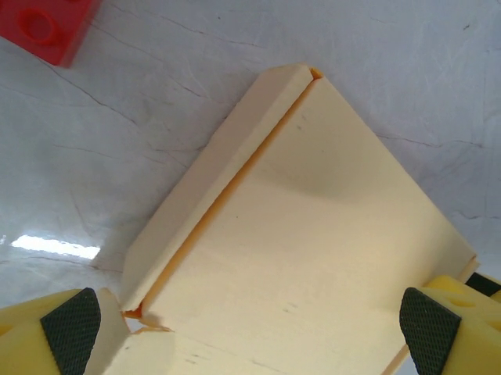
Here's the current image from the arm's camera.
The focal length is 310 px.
[request] you're the gripper. is the red block at <49, 27> less than 6 inches from your fingertips? Return a boolean.
[reply] True
[request] you're the gripper. is the wooden block at <290, 277> less than 0.5 inches from your fingertips? Return a boolean.
[reply] False
